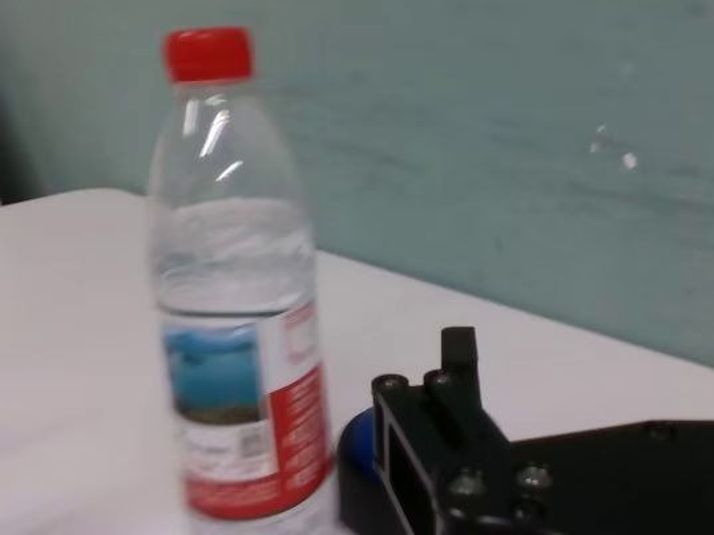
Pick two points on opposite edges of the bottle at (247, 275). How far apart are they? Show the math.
True size ~ 6.2 cm
Opposite edges: (152, 284), (315, 269)
Apparent size = sqrt((315 - 152)**2 + (284 - 269)**2) = 164 px
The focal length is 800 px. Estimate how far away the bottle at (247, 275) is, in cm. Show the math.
Distance = focal length * true size / apparent size = 800 * 6.2 / 164 = 30.2 cm
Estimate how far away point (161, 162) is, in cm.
30.4
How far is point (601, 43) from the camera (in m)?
0.499
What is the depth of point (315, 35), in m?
0.681
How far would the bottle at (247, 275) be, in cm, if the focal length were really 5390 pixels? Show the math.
Distance = focal length * true size / apparent size = 5390 * 6.2 / 164 = 203.8 cm
